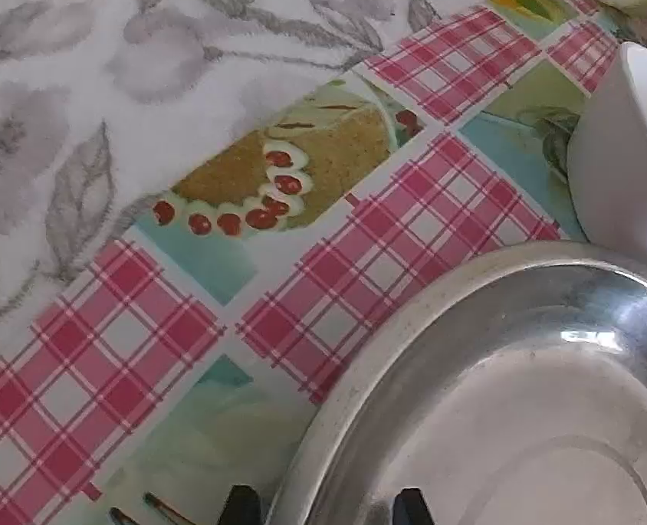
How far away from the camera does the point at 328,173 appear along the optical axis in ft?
0.559

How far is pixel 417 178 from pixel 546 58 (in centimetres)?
15.5

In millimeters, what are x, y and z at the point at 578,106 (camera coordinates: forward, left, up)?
(235, -143, 98)

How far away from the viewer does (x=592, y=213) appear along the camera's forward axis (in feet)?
0.598

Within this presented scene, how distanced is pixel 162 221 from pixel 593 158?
173 mm

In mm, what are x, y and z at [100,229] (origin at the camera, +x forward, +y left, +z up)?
(144, 73, 14)

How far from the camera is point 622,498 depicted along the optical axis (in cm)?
14.1

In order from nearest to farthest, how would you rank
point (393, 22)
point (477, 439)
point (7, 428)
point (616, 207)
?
point (7, 428) < point (477, 439) < point (616, 207) < point (393, 22)

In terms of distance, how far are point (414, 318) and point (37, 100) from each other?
0.171 metres

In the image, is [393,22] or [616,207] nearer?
[616,207]

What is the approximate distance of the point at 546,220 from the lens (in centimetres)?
18.7

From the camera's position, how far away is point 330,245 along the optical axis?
6.20 inches

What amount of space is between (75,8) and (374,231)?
0.189 m

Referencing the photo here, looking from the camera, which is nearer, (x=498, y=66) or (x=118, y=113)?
(x=118, y=113)

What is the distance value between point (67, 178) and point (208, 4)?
0.116 meters

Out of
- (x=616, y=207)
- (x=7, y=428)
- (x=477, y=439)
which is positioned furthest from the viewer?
(x=616, y=207)

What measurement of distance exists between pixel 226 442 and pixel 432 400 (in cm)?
6.3

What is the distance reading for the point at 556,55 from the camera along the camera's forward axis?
0.834 feet

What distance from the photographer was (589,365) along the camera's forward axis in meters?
0.158

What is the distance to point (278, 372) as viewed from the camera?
0.444ft

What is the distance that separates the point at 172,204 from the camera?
0.500ft

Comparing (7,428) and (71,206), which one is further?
(71,206)

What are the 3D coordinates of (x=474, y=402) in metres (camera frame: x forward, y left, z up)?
(0.141, -0.049, -0.044)
